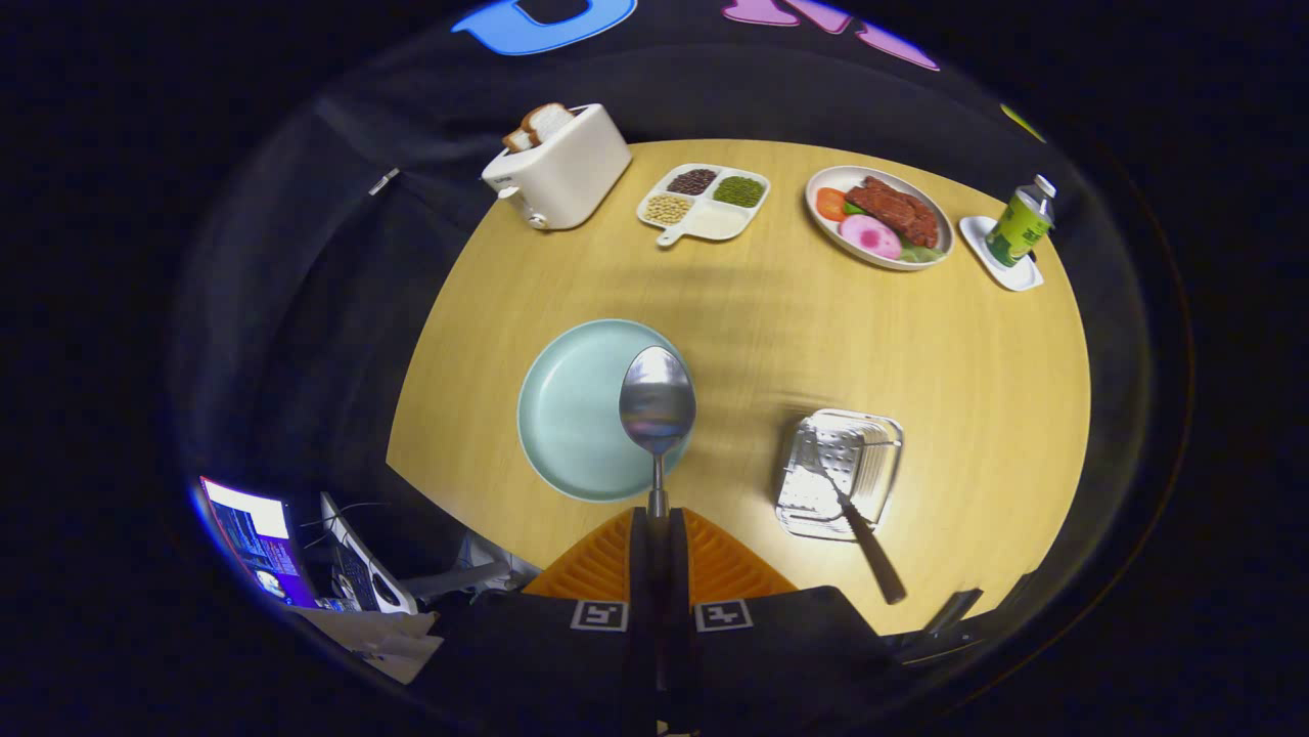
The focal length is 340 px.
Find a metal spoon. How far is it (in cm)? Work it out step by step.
Pixel: (656, 400)
Edge pixels: (631, 439), (693, 421)
Apparent size = √((693 − 631)² + (439 − 421)²) = 65 px
Real size ≈ 3.0 cm
Distance = focal length × real size / apparent size = 340 × 3.0 / 65 = 15.7 cm
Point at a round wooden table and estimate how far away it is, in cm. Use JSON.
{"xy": [919, 347], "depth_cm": 27.4}
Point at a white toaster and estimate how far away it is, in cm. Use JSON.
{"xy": [557, 164], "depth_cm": 34.1}
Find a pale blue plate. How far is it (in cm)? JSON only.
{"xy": [574, 408], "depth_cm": 35.9}
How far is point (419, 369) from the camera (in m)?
0.470
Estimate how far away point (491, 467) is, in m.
0.379
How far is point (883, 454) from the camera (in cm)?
25.8
